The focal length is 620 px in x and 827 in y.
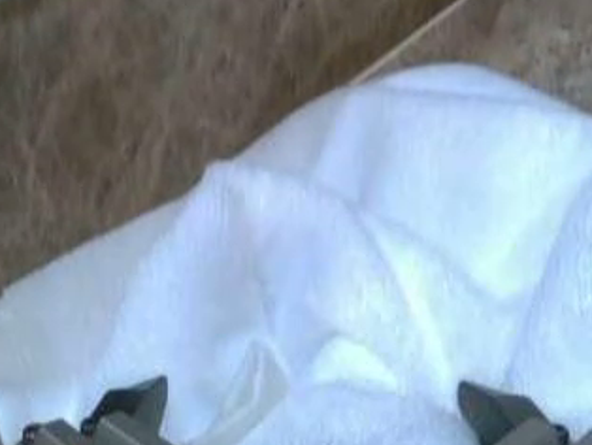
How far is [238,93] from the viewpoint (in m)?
0.31

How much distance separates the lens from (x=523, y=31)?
40.2cm

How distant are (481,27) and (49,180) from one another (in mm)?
284

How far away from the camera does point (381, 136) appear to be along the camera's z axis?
250 millimetres

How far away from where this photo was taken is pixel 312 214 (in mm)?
229

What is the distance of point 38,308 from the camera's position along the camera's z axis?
25.4cm

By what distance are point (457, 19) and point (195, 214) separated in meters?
0.25

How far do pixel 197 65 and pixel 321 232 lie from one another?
0.10m

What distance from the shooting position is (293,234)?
228 millimetres

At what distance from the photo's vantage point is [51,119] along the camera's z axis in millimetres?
245

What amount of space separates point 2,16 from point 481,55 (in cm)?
28.4

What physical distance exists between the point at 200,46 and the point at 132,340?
114mm

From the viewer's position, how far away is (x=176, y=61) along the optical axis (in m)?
0.28

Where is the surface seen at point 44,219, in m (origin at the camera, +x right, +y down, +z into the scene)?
(-0.108, -0.001, 0.261)

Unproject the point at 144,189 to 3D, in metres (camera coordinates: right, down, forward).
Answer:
(-0.072, -0.012, 0.293)

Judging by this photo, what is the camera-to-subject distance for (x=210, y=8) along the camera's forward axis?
27.7 cm

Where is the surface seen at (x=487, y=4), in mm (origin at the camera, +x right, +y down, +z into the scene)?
(130, -112, 420)
